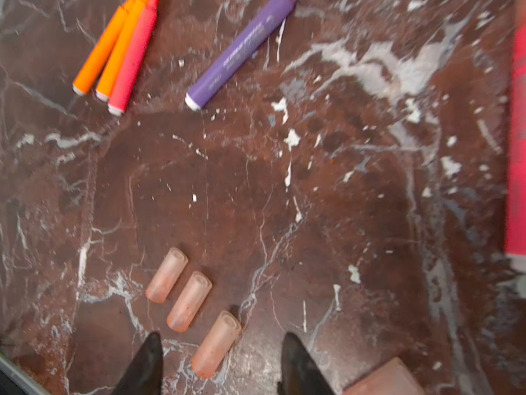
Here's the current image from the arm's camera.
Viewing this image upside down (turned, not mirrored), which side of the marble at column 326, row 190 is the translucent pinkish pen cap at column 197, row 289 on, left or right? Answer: Right
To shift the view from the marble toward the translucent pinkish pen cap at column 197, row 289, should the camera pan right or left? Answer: Left
